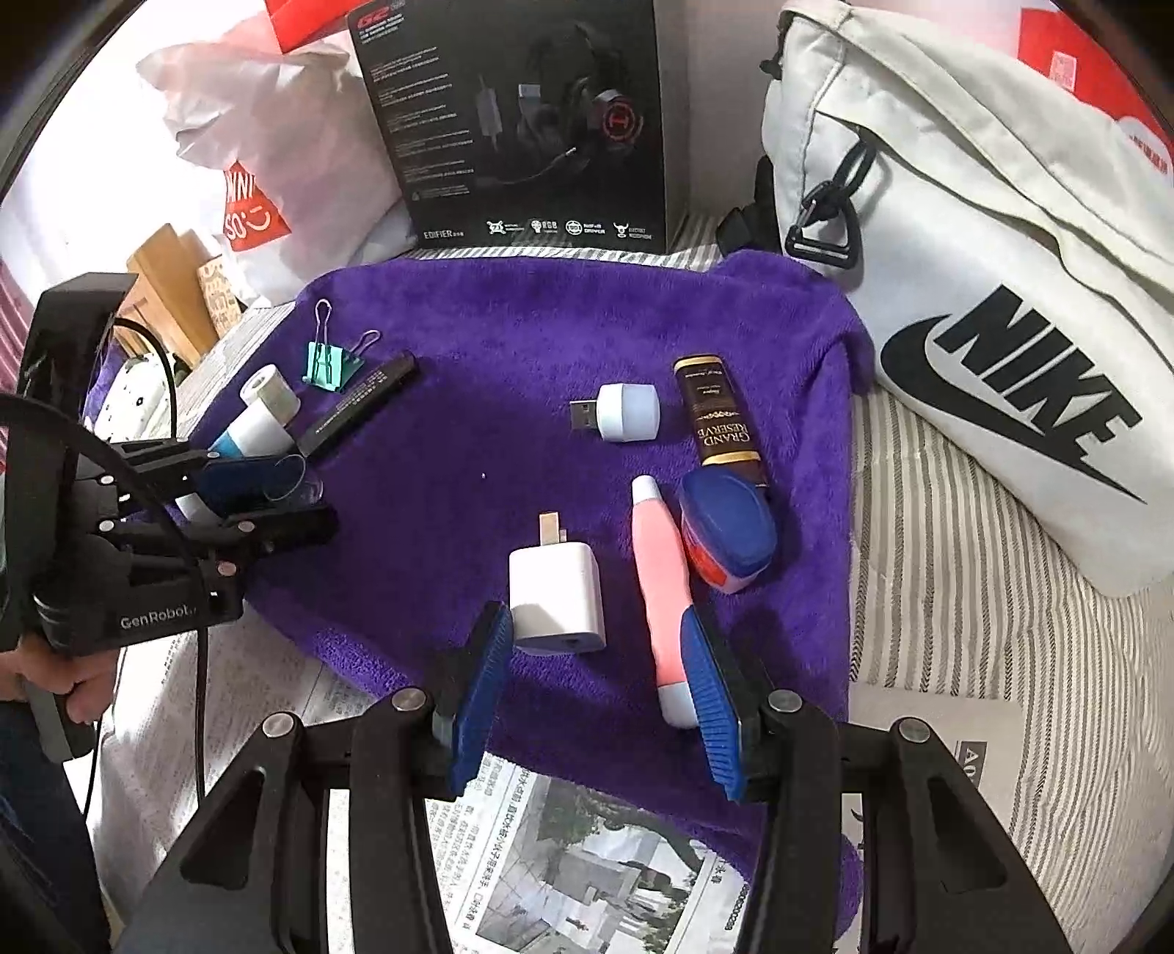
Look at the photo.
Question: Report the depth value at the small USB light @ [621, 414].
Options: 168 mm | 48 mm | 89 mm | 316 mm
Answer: 168 mm

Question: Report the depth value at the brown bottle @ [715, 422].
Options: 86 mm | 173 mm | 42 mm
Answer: 173 mm

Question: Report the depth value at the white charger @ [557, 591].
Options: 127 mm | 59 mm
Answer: 127 mm

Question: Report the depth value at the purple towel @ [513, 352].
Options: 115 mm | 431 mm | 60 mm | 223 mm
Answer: 223 mm

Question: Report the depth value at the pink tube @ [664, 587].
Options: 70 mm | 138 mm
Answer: 138 mm

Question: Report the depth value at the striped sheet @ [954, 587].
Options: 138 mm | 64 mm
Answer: 138 mm

